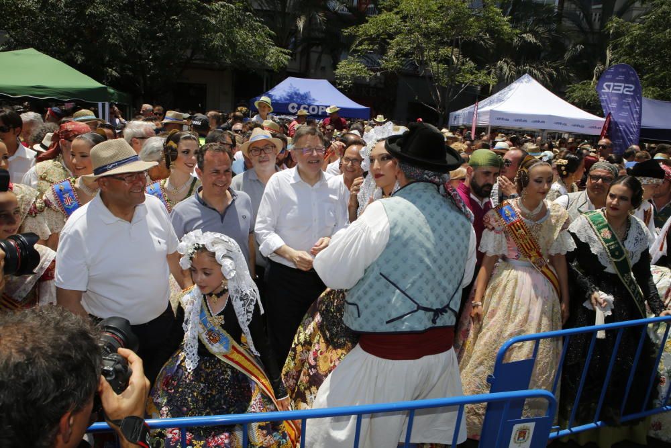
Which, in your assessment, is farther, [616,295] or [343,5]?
[343,5]

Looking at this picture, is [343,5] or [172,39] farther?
[343,5]

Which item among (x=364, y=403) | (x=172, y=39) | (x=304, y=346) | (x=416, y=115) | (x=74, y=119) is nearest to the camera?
(x=364, y=403)

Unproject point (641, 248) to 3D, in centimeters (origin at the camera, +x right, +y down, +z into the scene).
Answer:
(237, 19, 381)

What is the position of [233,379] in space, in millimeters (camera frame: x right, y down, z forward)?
(-576, 872, 2760)

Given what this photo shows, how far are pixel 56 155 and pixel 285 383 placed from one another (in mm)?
3141

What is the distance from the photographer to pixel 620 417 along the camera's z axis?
363 centimetres

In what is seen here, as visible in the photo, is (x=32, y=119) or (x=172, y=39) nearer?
(x=32, y=119)

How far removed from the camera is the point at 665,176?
5297 mm

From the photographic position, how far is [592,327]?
318cm

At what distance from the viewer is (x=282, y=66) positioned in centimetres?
2319

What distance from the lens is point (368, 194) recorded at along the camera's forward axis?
3861mm

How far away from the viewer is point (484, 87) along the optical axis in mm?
33594

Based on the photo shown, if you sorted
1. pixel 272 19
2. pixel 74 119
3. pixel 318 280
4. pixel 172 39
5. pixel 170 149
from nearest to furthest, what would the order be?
1. pixel 318 280
2. pixel 170 149
3. pixel 74 119
4. pixel 172 39
5. pixel 272 19

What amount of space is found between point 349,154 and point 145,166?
7.14 ft

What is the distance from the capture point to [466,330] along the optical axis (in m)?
3.82

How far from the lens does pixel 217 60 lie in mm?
21734

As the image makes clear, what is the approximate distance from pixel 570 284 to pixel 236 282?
105 inches

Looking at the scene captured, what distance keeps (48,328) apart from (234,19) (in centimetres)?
2215

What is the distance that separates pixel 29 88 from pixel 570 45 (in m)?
34.7

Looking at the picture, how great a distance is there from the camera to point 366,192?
3877mm

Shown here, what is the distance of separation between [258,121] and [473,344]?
7089 mm

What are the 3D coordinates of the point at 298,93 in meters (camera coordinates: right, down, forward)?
(-1.13, -4.05, 15.20)
